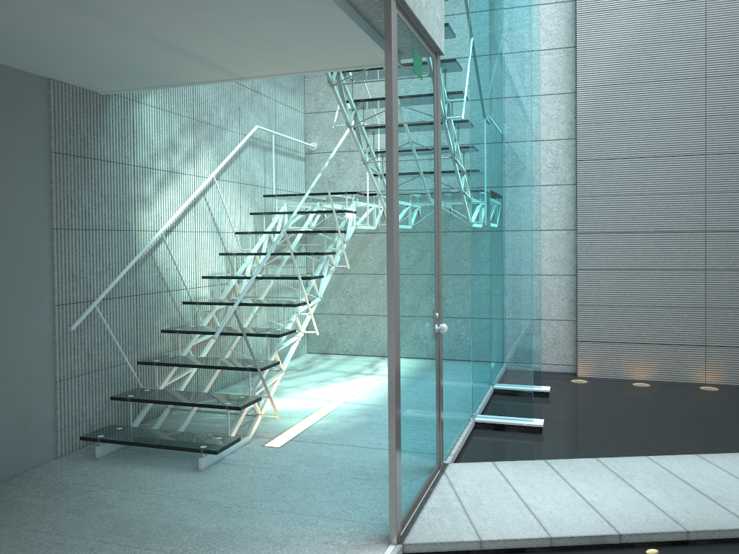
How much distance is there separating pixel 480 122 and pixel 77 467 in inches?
118

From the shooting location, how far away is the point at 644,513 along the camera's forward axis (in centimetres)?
262

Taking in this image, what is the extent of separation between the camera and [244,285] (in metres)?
4.85

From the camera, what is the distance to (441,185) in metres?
3.16

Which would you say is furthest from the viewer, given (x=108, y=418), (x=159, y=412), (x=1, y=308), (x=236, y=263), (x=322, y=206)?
(x=322, y=206)

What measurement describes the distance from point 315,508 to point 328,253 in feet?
6.95

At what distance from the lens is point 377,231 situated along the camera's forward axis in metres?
6.23

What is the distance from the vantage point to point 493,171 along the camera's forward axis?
4.01m

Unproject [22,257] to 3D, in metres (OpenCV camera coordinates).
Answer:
(-1.73, 0.02, 3.19)

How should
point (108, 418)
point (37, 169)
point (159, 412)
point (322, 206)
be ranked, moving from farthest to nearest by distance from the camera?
point (322, 206) > point (159, 412) > point (108, 418) > point (37, 169)

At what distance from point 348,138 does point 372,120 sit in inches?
11.5

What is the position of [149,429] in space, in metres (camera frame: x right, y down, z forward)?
(-1.21, 0.96, 3.51)

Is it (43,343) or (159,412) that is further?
(159,412)

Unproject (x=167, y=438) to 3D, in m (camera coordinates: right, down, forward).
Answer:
(-1.05, 0.96, 3.34)

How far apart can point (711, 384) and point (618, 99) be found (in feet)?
8.08

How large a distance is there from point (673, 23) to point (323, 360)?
421 cm

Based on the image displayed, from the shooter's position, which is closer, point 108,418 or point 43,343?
point 43,343

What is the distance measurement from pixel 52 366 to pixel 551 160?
429 centimetres

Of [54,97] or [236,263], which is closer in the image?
[54,97]

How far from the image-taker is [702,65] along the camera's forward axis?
16.9 feet

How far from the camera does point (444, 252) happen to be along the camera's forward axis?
129 inches

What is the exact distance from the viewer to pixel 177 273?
4.40 meters

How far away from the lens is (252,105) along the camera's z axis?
17.8ft
